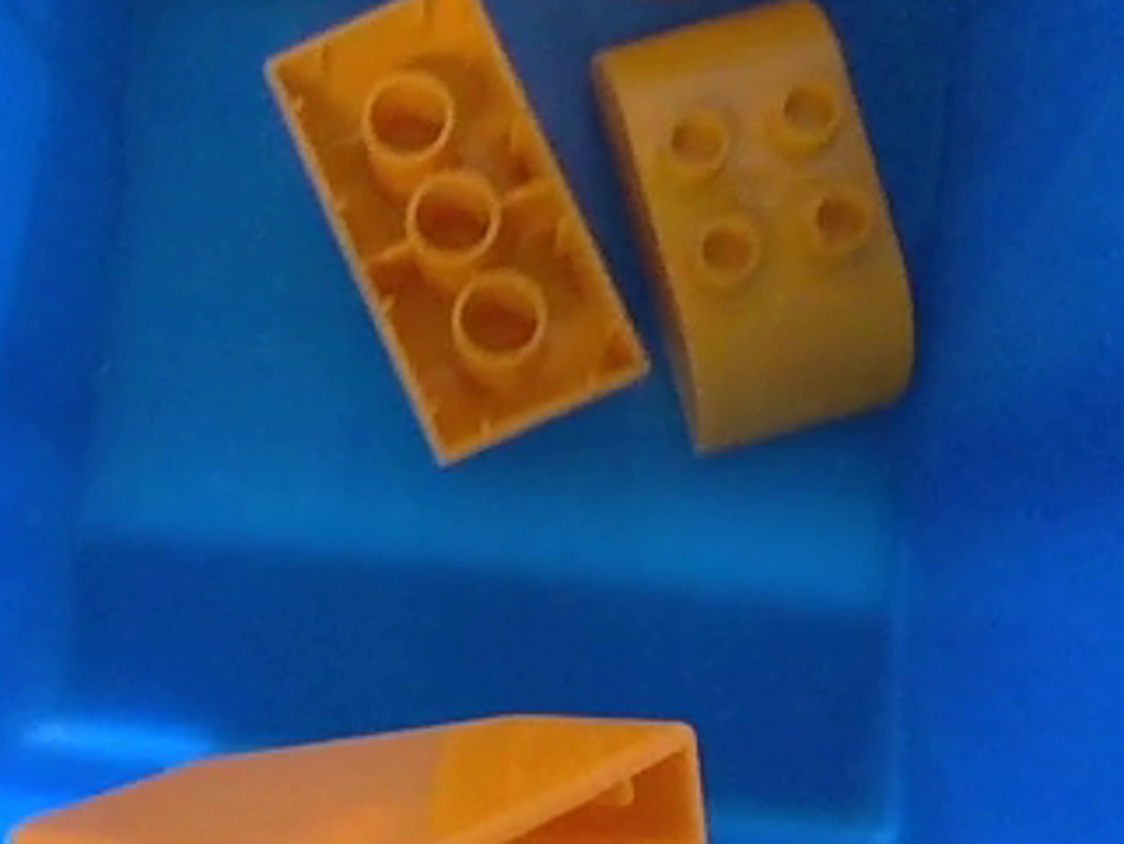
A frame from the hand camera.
A list of the two items meant to run from left to right was accidentally written right to left. Which item heads that mistaken list, the orange-yellow lego at (730, 113) or the orange lego at (505, 323)? the orange-yellow lego
Reading the image from left to right, which do you come to first, the orange-yellow lego at (730, 113) or the orange lego at (505, 323)? the orange lego
